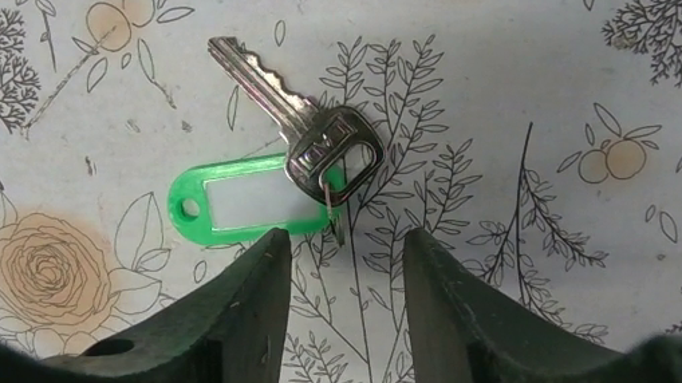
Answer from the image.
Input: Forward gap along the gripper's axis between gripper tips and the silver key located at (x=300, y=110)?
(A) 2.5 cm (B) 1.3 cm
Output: (A)
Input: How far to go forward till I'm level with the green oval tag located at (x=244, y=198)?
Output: 1.3 cm
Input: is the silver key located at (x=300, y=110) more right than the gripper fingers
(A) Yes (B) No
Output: (B)
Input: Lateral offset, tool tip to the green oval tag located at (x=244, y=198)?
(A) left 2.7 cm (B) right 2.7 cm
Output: (A)
